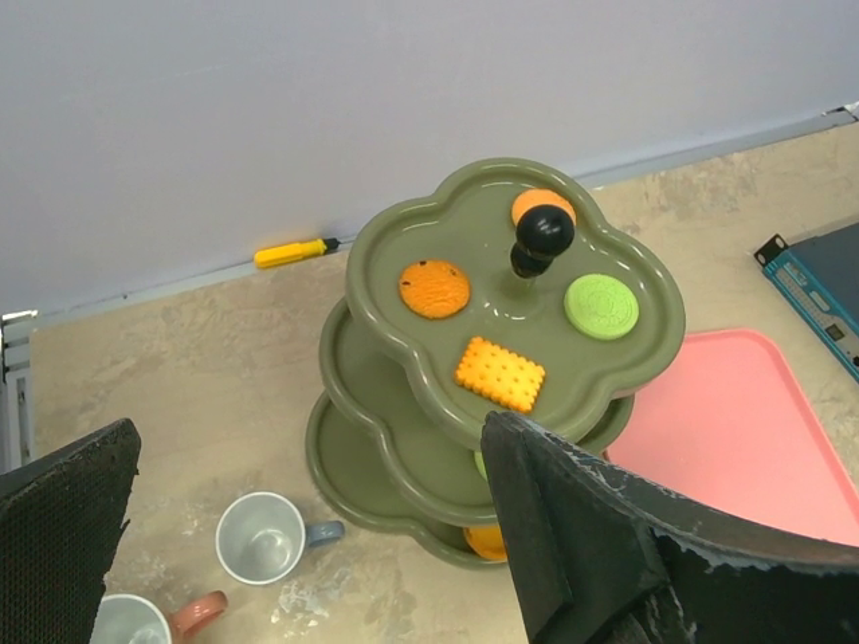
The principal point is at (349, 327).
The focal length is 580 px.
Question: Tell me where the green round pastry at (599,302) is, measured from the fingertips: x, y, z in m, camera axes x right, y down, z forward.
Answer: (0.161, -0.040, 0.204)

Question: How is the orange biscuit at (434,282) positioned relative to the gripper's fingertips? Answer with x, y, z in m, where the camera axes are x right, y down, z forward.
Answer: (0.060, -0.053, 0.207)

